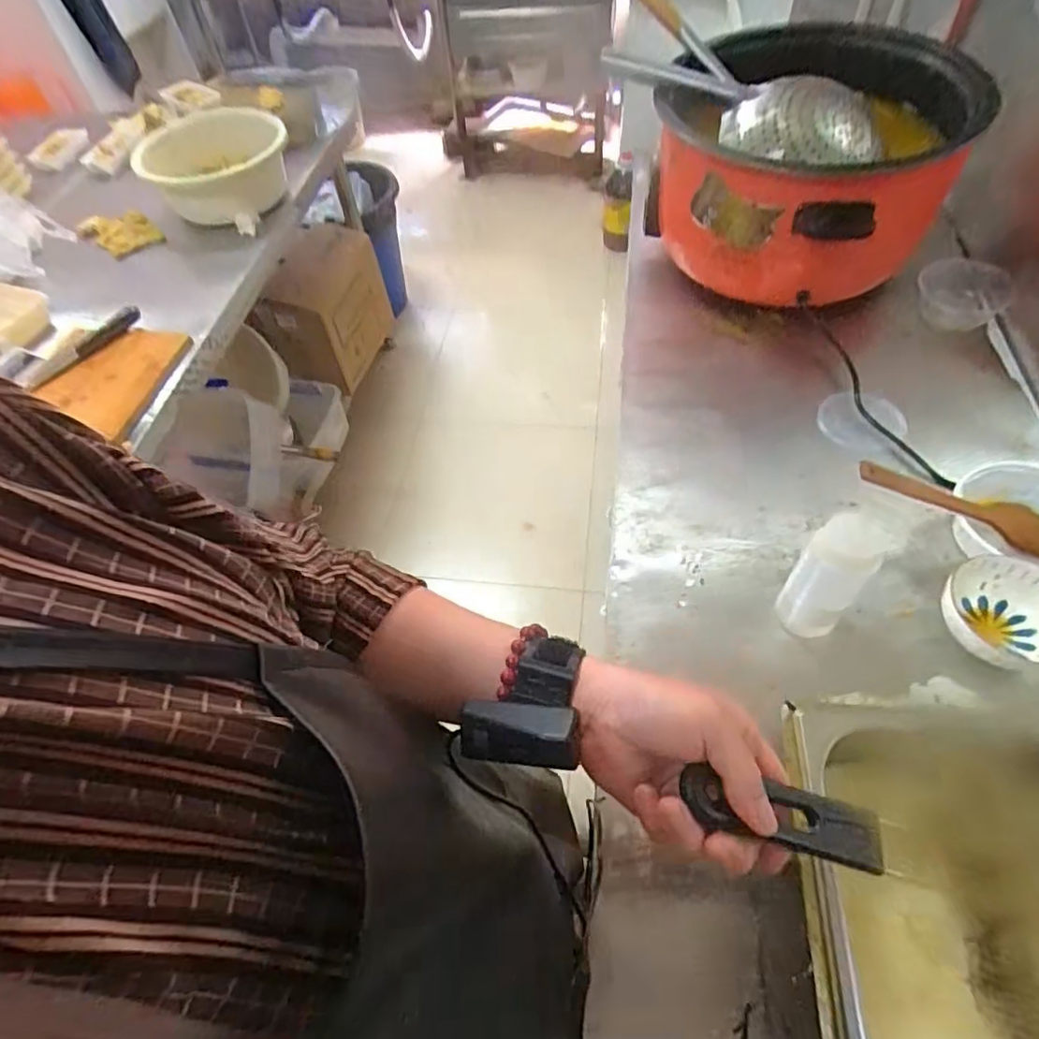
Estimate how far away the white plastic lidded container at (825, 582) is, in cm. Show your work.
Endpoints: (874, 515), (787, 631)
True size ≈ 15.6 cm
Size in the image = √((874 − 787)² + (631 − 515)²) = 145 px
Focal length ≈ 590 px
Distance = focal length × true size ÷ size in the image = 590 × 15.6 ÷ 145 = 63.5 cm
